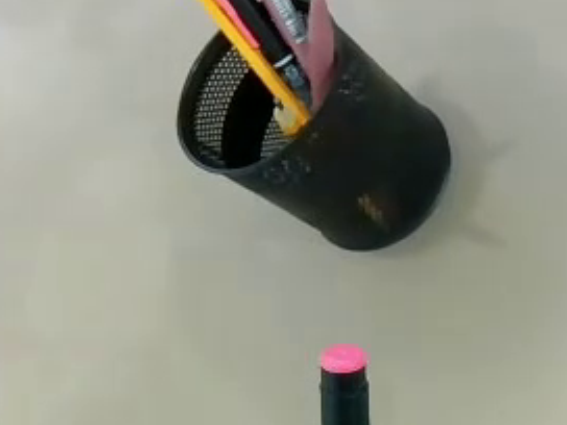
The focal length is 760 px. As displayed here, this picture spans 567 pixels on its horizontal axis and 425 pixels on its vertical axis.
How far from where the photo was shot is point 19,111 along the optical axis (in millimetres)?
638

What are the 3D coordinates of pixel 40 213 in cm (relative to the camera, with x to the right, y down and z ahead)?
(-18.5, -0.1, 55.9)

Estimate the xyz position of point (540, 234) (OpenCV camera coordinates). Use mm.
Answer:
(110, 8, 312)

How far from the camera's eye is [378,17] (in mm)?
418

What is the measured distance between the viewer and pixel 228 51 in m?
0.335

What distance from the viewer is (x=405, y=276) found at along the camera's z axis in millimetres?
347

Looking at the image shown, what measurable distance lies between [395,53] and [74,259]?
0.855ft

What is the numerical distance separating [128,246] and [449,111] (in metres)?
0.224

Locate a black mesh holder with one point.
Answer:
(317, 144)

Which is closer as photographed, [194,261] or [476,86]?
[476,86]

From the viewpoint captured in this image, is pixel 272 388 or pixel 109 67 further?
pixel 109 67

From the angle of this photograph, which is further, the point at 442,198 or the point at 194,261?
the point at 194,261

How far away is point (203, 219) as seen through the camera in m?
0.444

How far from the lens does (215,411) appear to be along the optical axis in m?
0.386

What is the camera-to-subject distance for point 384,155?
1.041ft

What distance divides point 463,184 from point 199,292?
0.164 meters

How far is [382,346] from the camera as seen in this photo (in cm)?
34.0

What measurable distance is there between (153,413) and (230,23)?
0.221 m
